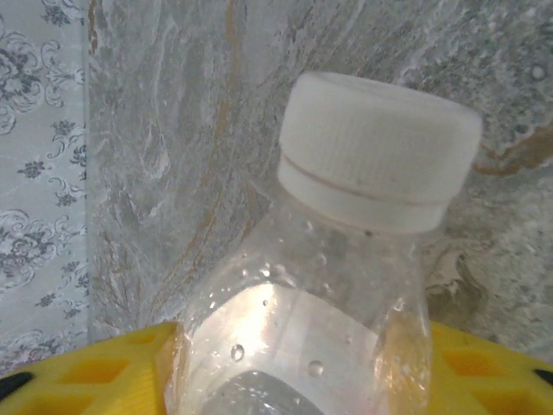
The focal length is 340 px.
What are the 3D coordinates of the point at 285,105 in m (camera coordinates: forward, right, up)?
(0.105, 0.002, 0.032)

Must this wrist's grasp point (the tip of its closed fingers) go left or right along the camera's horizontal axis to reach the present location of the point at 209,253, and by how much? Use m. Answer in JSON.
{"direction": "left", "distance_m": 0.031}

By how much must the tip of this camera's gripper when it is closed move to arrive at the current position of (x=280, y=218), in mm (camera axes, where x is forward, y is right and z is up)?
(17, 0, 32)

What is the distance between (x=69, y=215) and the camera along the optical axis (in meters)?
0.241

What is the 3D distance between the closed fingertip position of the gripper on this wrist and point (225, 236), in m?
0.055

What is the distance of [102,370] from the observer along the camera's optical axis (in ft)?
0.234

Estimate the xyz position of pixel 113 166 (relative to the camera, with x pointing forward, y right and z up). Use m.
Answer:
(0.177, -0.086, 0.022)

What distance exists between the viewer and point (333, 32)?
0.296ft

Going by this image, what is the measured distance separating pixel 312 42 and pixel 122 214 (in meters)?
0.140

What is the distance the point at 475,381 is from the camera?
0.059 metres

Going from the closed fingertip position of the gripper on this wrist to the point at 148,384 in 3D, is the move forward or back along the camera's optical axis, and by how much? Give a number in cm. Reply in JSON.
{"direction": "back", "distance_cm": 2.4}

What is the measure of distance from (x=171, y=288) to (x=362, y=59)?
0.464ft

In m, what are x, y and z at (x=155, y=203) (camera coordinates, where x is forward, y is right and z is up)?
(0.163, -0.059, 0.002)

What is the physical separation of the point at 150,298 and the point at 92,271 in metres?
0.070

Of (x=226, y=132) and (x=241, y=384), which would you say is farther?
(x=226, y=132)

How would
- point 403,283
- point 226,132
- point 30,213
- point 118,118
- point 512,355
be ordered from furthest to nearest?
point 30,213 → point 118,118 → point 226,132 → point 403,283 → point 512,355

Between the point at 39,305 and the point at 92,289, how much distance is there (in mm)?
59

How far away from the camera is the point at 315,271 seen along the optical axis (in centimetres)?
8.6

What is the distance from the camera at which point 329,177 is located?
0.265 ft

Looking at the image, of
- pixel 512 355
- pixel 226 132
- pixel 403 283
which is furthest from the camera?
pixel 226 132

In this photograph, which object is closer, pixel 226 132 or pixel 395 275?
pixel 395 275

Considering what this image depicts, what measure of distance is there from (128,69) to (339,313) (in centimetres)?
13.6

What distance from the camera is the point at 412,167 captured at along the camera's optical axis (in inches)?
2.93

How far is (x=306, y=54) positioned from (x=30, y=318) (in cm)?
28.9

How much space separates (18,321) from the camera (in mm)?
253

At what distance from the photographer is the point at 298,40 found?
0.097 metres
